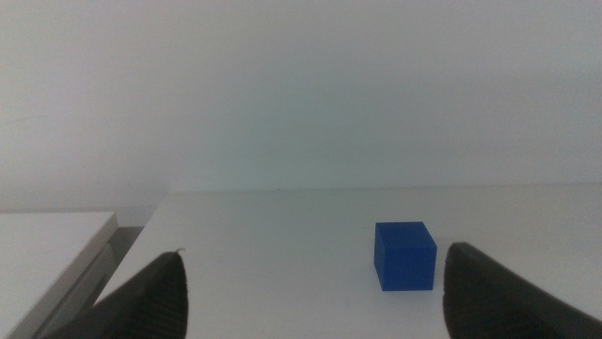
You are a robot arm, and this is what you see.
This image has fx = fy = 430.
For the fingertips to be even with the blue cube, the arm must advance 264 mm.
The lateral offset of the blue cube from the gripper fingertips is 98 mm to the right.
